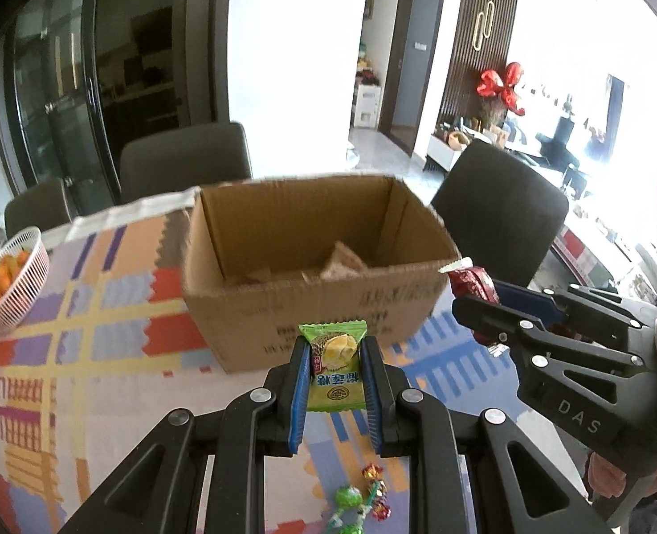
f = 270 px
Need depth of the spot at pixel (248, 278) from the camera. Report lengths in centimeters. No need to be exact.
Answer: I'd say 36 cm.
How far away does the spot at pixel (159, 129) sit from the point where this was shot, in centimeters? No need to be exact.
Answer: It's 243 cm away.
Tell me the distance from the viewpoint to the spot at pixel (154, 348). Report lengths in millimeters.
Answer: Roughly 288 mm.
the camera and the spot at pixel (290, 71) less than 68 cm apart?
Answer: No
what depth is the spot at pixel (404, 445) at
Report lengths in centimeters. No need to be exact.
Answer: The depth is 6 cm.
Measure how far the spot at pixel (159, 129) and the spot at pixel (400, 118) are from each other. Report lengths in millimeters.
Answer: 2945 mm or so.
